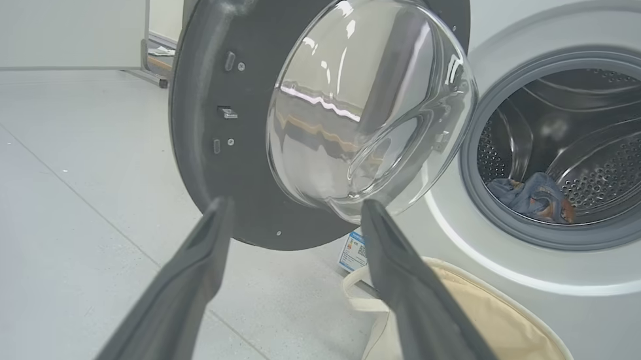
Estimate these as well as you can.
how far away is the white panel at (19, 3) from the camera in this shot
130.6 centimetres
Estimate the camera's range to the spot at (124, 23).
160.5 centimetres
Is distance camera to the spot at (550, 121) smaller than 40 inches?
yes
